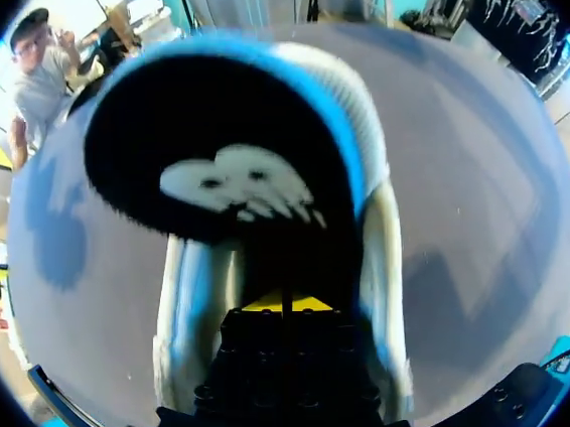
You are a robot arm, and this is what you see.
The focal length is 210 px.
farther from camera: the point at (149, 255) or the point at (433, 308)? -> The point at (149, 255).
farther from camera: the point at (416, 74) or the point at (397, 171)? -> The point at (416, 74).
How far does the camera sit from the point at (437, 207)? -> 140 millimeters.
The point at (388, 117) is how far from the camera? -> 160 millimeters.
